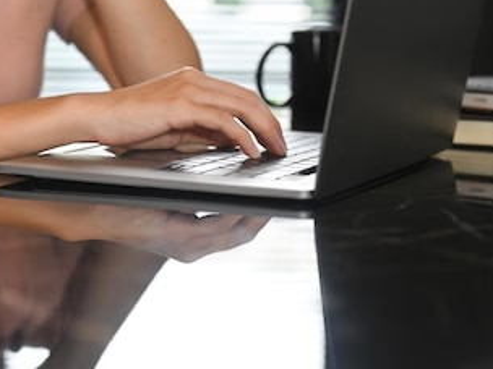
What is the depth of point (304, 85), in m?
1.59
